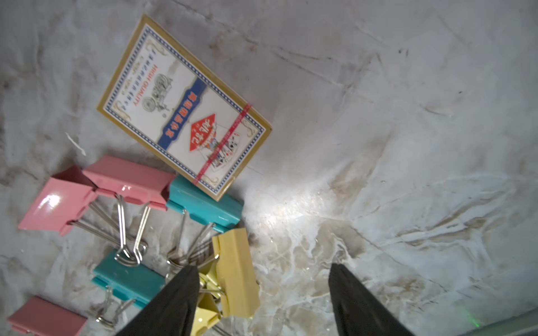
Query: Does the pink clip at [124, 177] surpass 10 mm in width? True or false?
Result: true
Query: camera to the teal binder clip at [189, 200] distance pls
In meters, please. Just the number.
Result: 0.13
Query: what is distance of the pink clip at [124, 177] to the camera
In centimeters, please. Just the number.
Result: 12
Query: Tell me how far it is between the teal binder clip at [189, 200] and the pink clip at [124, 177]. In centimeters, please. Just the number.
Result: 4
